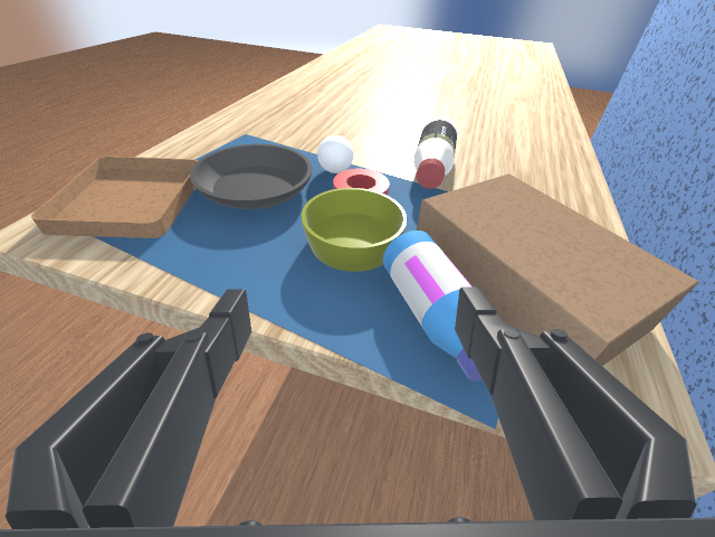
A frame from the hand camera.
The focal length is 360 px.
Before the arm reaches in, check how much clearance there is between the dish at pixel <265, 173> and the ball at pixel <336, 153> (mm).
15
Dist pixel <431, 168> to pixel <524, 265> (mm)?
181
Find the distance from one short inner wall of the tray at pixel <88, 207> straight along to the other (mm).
122
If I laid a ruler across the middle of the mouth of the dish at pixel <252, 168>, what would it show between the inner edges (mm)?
117
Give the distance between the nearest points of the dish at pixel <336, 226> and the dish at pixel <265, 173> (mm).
33
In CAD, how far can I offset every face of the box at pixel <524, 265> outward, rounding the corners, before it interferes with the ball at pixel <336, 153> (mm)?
143
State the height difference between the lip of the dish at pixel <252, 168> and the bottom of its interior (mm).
19
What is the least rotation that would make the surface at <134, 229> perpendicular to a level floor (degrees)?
0
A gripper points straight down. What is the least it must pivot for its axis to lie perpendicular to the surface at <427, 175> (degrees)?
90
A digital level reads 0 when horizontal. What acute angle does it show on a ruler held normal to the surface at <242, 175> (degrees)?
90
